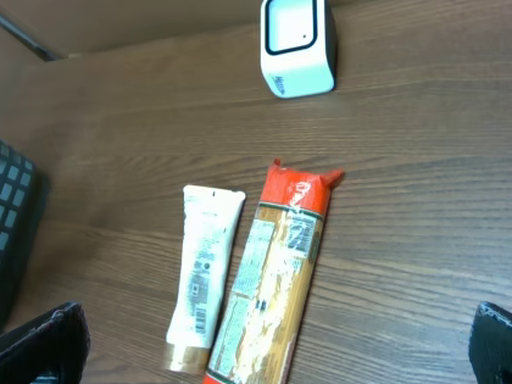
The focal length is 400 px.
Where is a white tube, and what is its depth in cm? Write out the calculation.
Pixel: (211, 204)
Opposite edges: (193, 372), (214, 190)
Size in the image = √((214 − 193)² + (372 − 190)²) = 183 px
Actual size ≈ 20.0 cm
Depth = focal length × actual size / size in the image = 400 × 20.0 / 183 = 43.7 cm
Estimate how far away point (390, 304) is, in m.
0.38
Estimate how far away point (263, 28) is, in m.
0.52
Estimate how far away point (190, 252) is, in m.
0.44
